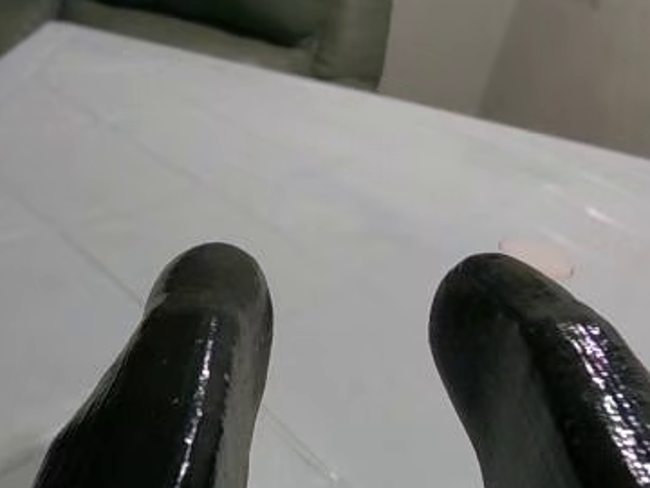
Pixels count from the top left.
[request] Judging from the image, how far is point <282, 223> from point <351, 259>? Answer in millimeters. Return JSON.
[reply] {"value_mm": 48}
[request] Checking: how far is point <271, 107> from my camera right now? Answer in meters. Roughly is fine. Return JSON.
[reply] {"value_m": 0.67}
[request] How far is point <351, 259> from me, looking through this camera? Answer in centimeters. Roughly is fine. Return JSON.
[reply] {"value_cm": 40}
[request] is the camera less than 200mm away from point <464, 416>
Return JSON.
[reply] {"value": true}
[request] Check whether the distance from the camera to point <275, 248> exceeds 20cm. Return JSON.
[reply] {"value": true}
